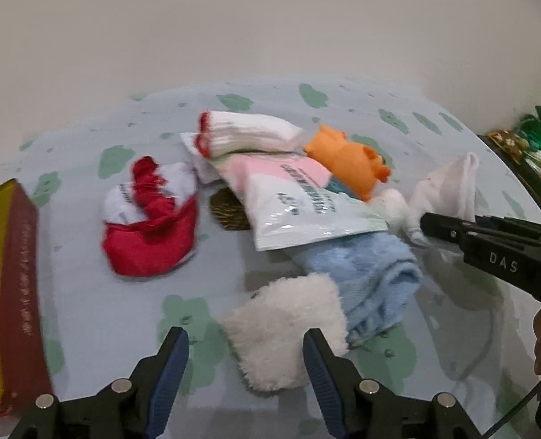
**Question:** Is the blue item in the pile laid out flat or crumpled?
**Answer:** Crumpled

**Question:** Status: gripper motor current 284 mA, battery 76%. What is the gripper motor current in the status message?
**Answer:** 284 mA

**Question:** The blue towel at x=365, y=273 vs the fluffy white mitt at x=290, y=331: how much deeper into the scene is the first, in centimeters? Tell me briefly.
**Answer:** Close to 2.8 centimeters.

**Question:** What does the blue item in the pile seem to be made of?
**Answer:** Soft fabric

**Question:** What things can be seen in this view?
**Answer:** A patterned tablecloth with a pile of soft white, blue, orange, pink and red items on it, plus black gripper fingers.

**Question:** Does the red-trimmed sock roll at x=250, y=133 lie farther from the camera than the spot at x=294, y=206?
**Answer:** yes

